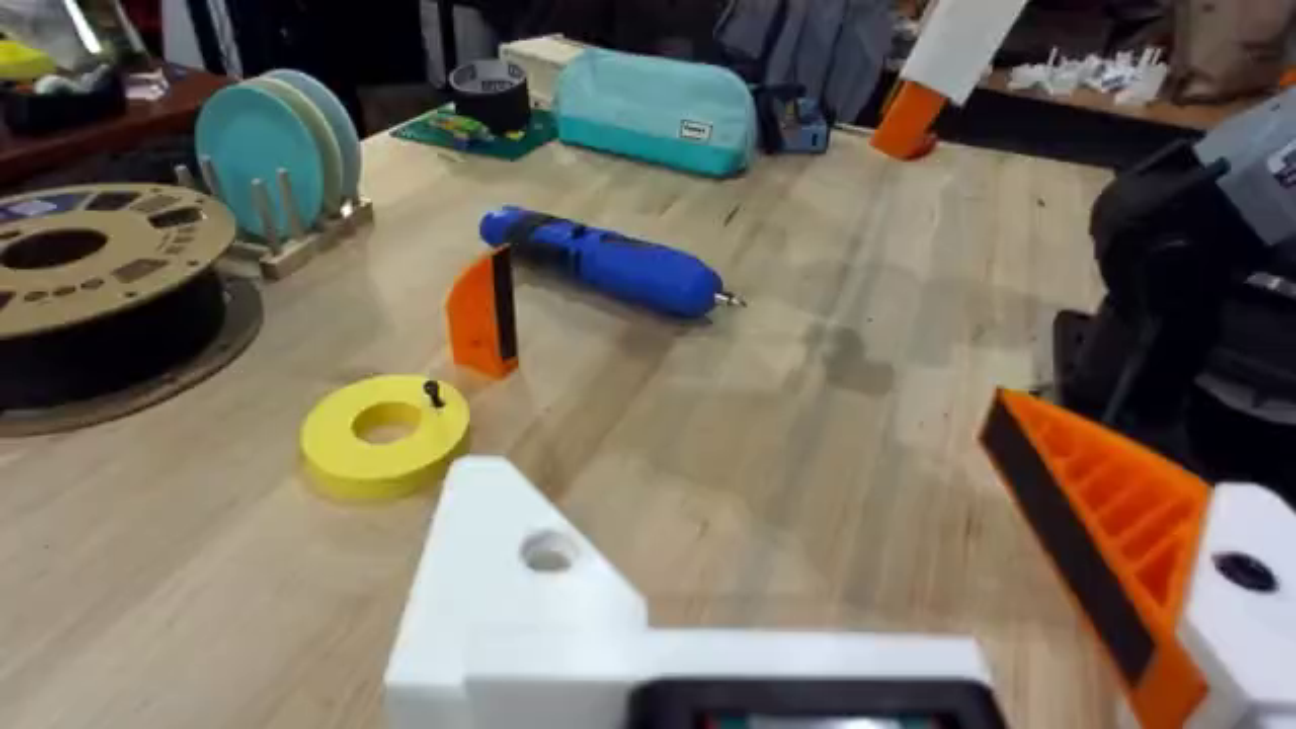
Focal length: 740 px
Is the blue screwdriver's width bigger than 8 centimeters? No.
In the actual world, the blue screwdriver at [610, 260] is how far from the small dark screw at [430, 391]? 17.6 centimeters.
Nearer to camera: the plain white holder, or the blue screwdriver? The plain white holder.
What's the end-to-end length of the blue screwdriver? 21.5 centimeters.
